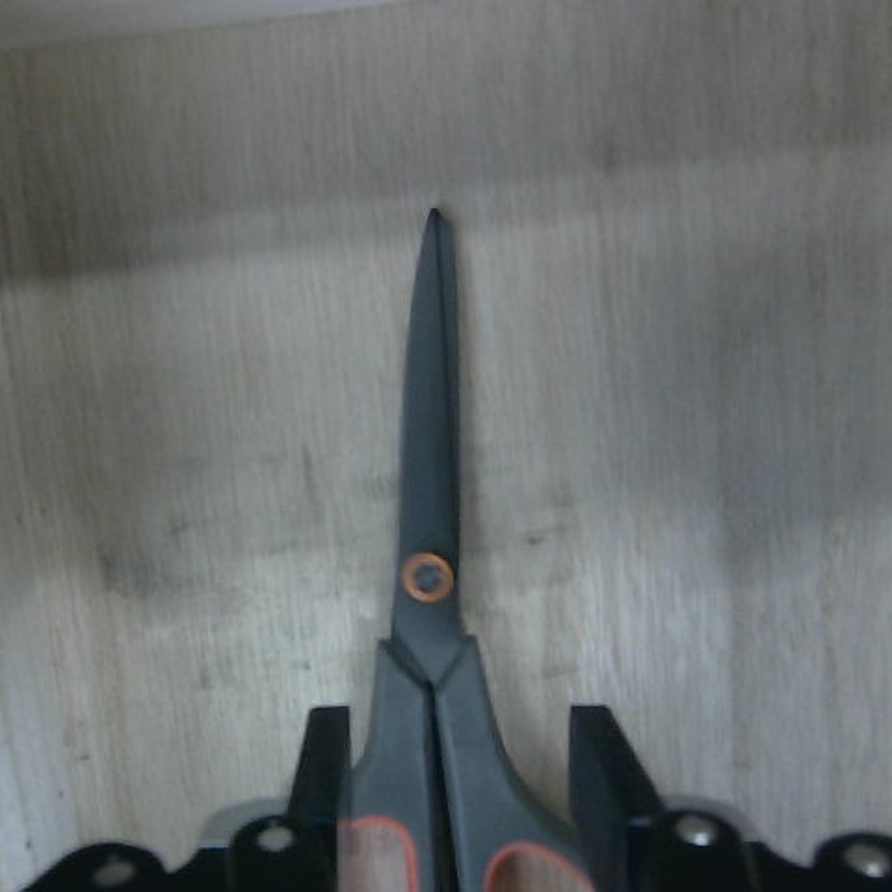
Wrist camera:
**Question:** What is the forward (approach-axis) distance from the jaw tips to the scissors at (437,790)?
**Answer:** 2.8 centimetres

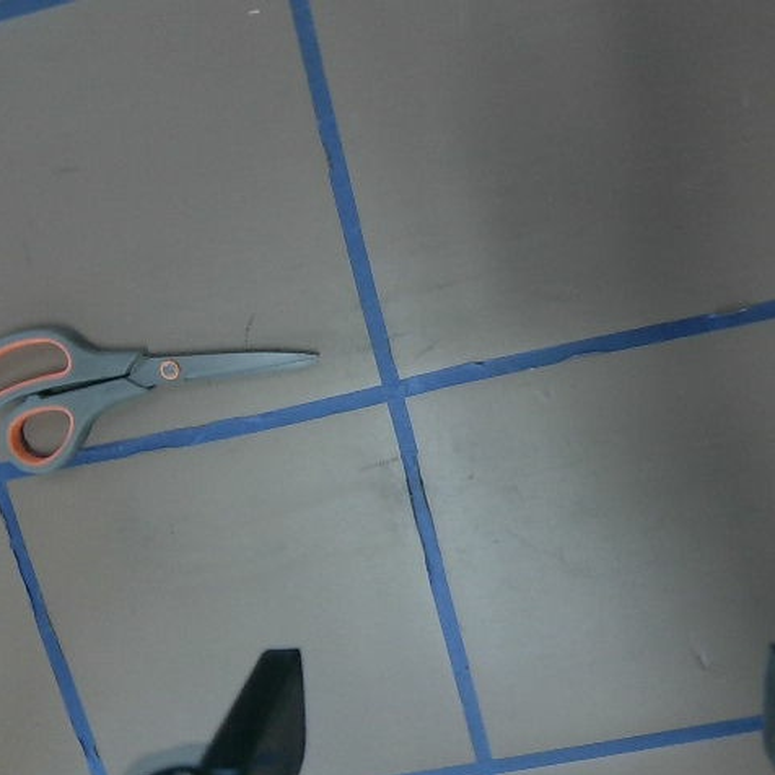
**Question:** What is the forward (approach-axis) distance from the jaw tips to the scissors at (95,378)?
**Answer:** 26.8 centimetres

